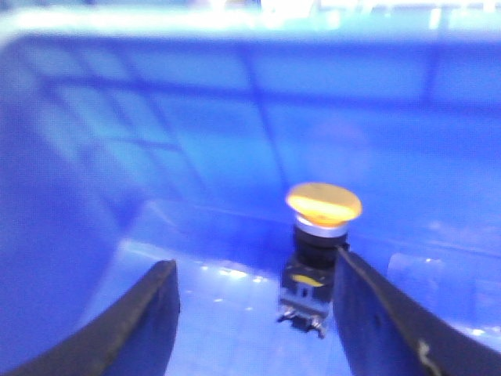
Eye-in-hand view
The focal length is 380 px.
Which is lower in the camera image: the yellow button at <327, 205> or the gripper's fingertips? In the camera image, the gripper's fingertips appear lower than the yellow button at <327, 205>.
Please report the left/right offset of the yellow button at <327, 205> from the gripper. Just about 3.9 cm to the right.
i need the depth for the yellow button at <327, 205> 20.0 cm from the camera.
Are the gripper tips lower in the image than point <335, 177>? Yes.
